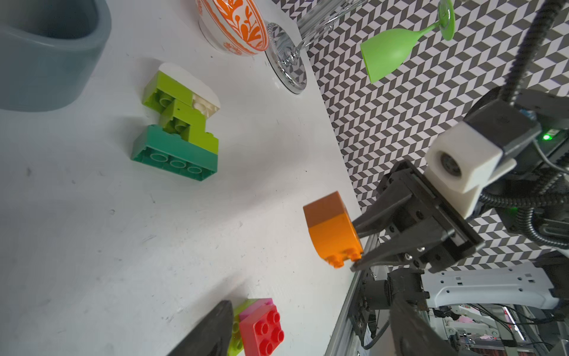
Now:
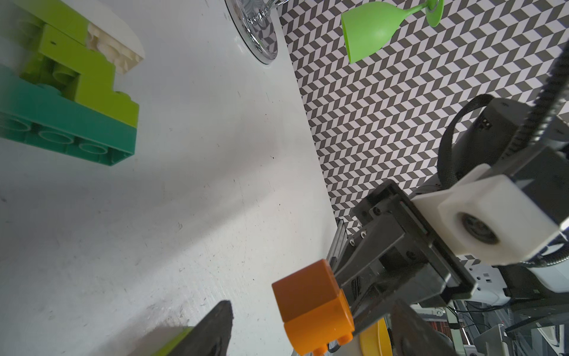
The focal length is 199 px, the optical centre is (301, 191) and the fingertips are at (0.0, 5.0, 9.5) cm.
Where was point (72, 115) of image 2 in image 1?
[187, 149]
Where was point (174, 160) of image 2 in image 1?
[237, 175]
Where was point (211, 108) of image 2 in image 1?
[258, 135]
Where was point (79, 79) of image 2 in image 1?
[190, 127]
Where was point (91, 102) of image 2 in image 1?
[195, 141]
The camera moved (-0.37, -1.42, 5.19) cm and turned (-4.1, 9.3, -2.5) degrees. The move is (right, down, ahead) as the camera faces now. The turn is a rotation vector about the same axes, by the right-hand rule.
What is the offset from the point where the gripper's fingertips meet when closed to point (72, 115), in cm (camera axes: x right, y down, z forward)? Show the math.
Match in image 1: (187, 149)
Lens distortion: small
Corrected for the turn = (187, 149) rotated by (4.1, -9.3, 2.5) degrees = (139, 121)
Shift in x = 139 - 72 = 67 px
Pixels from centre = 139 - 301 = -162 px
Depth = (focal length × move right - pixels from centre × move ahead) / shift = (199 × (-0.37) - (-162) × 5.19) / 67 = (-73.63 - (-840.78)) / 67 = 767.15 / 67 = 11.4 cm
Right of the camera ≈ -13.2 cm
Down from the camera ≈ -4.1 cm
Offset = (right, down, depth) - fingertips = (-13.2, -4.1, 11.4) - (0.0, 5.0, 9.5) = (-13.2, -9.1, 1.9) cm
Would closing now pinch that exact spot? no
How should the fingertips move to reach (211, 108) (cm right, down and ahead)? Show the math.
Match in image 1: (258, 135)
Lens distortion: small
Corrected for the turn = (258, 135) rotated by (4.1, -9.3, 2.5) degrees = (224, 113)
Shift in x = 224 - 211 = 13 px
Pixels from centre = 224 - 301 = -77 px
Depth = (focal length × move right - pixels from centre × move ahead) / shift = (199 × (-0.37) - (-77) × 5.19) / 13 = (-73.63 - (-399.63)) / 13 = 326 / 13 = 25.1 cm
Right of the camera ≈ -11.5 cm
Down from the camera ≈ -9.9 cm
Offset = (right, down, depth) - fingertips = (-11.5, -9.9, 25.1) - (0.0, 5.0, 9.5) = (-11.5, -14.9, 15.6) cm
Would closing now pinch that exact spot? no
